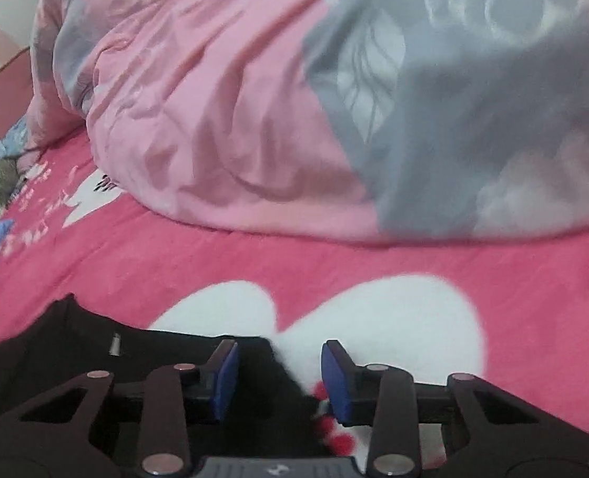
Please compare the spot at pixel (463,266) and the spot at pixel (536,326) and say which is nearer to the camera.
The spot at pixel (536,326).
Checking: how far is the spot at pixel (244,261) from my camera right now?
About 23.1 cm.
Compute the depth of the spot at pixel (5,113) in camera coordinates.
About 98.6 cm.
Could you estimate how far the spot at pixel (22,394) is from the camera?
About 20.3 cm.
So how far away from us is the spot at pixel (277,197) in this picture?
About 23.3 cm.
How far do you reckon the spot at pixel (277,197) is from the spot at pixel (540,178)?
About 14.6 cm.
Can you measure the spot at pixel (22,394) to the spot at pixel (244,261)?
About 18.0 cm.
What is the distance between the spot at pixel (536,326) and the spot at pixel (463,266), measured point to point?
About 4.5 cm.
